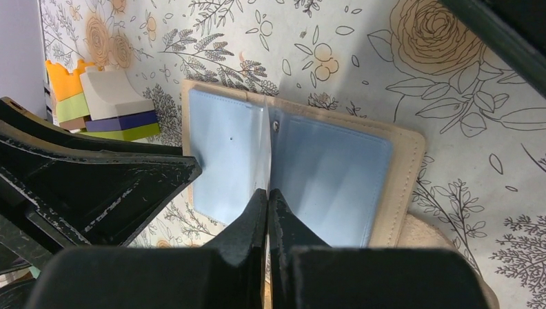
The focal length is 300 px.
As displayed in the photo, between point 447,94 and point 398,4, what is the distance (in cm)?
4.2

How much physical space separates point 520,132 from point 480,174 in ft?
0.069

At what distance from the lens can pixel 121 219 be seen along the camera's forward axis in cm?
18.3

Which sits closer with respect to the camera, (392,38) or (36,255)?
(392,38)

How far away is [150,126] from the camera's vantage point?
244 millimetres

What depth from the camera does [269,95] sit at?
174mm

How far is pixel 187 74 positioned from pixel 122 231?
0.113 m

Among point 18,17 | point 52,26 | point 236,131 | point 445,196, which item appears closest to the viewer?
point 445,196

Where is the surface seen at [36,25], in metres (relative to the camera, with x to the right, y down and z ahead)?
(-0.326, -0.179, 0.406)

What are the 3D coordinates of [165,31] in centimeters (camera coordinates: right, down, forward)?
(-7.7, -8.8, 21.2)

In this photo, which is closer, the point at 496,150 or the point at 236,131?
the point at 496,150

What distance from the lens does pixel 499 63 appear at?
4.31 inches

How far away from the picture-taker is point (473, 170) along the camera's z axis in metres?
0.124

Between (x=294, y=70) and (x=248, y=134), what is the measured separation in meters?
0.046

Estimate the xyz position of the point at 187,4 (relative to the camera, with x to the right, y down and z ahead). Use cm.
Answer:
(-5.6, -9.7, 19.2)

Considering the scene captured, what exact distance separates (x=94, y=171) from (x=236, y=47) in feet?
0.360

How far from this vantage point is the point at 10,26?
0.390 meters

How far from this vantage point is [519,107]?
0.110 meters

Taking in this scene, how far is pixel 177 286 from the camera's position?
0.031 meters

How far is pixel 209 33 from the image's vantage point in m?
0.188

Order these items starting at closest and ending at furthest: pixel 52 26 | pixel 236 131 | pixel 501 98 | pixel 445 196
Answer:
1. pixel 501 98
2. pixel 445 196
3. pixel 236 131
4. pixel 52 26

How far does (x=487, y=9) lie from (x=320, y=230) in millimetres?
129
